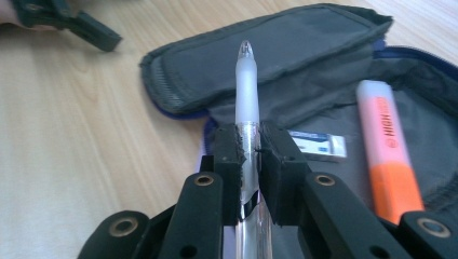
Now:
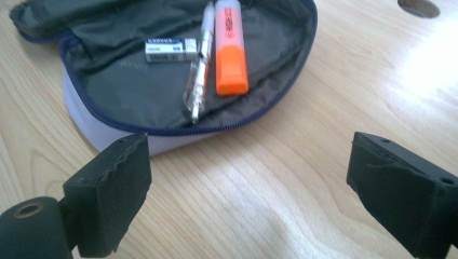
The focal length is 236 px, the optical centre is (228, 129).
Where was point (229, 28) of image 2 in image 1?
[389, 133]
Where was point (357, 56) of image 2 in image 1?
out of view
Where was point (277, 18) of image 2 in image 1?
[437, 114]
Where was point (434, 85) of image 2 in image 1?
out of view
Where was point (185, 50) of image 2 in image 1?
[333, 152]
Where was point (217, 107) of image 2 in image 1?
hidden
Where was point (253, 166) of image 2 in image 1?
out of view
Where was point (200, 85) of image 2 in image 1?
hidden
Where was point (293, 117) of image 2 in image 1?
out of view
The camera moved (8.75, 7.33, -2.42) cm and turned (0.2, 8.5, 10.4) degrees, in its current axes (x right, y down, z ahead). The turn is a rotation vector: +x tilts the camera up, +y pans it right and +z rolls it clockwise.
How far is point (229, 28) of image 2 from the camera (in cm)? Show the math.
Same point in image 1: (389, 133)
Lens distortion: small
Corrected for the turn = (389, 133) rotated by (-0.2, -8.5, -10.4) degrees = (341, 110)
Disparity in x = 341 − 229 = 112 px
Pixels from centre = 341 − 228 = 113 px
Depth = (focal length × move right − pixels from centre × move ahead) ÷ disparity = (236 × 8.75 − 113 × (-2.42)) ÷ 112 = (2065 − (-273.46)) ÷ 112 = 2338.46 ÷ 112 = 20.9 cm
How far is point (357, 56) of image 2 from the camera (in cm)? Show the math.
Same point in image 1: out of view, so can't triangulate
Depth ≈ 23.3 cm
